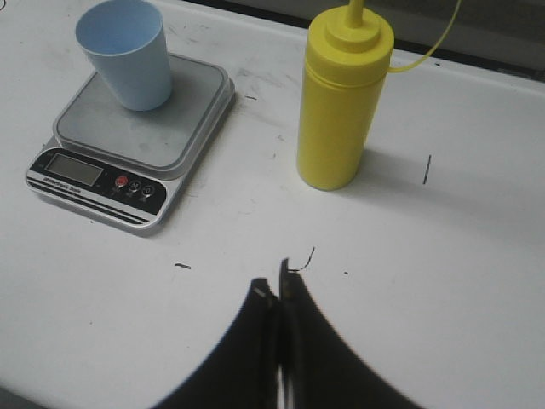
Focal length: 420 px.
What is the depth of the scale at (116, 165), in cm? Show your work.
True size: about 14.8 cm
Opposite edges: (72, 100), (194, 168)
Size in pixels = sqrt((194 - 72)^2 + (168 - 100)^2) = 140 px
Distance = focal length * true size / size in pixels = 420 * 14.8 / 140 = 44.4 cm
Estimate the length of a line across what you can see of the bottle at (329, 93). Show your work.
True size: about 5.8 cm
Opposite edges: (302, 90), (378, 99)
Size in pixels = sqrt((378 - 302)^2 + (99 - 90)^2) = 77 px
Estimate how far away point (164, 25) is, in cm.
54.8
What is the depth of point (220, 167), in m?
0.43
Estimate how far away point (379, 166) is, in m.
0.44
